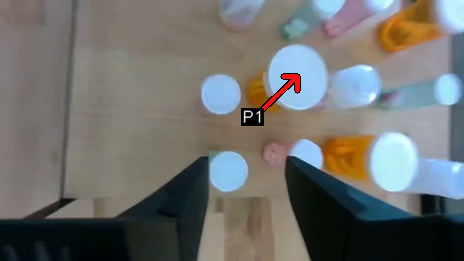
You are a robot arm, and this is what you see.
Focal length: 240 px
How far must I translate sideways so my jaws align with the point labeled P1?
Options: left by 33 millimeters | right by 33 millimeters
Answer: right by 33 millimeters
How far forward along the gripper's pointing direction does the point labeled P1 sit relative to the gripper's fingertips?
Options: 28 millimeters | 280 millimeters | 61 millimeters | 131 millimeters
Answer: 61 millimeters
